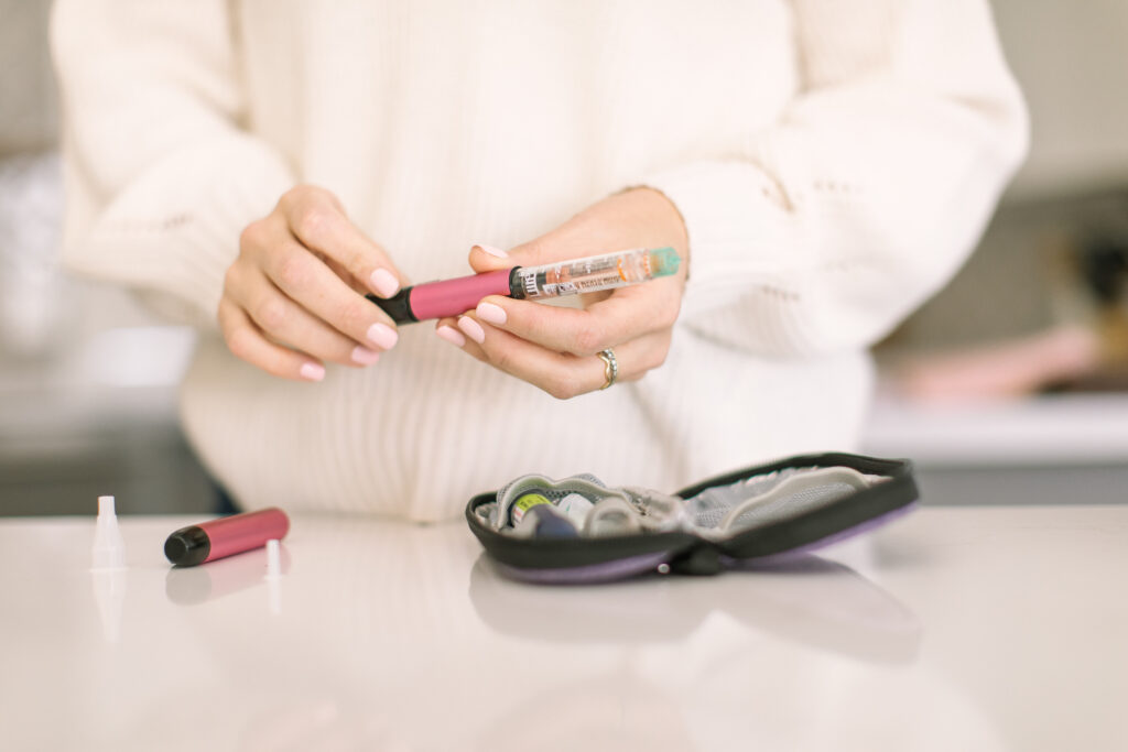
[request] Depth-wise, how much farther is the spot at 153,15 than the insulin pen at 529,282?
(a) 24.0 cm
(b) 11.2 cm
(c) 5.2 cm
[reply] (a) 24.0 cm
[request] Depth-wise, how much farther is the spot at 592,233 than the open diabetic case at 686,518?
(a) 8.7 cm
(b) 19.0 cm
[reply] (a) 8.7 cm
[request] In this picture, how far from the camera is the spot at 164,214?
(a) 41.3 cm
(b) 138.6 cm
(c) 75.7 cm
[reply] (c) 75.7 cm
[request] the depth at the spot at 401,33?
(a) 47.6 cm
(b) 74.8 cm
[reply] (b) 74.8 cm
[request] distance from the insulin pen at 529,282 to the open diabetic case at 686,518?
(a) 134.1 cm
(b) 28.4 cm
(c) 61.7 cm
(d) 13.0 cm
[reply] (d) 13.0 cm
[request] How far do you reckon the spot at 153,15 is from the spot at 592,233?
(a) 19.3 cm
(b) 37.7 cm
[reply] (b) 37.7 cm
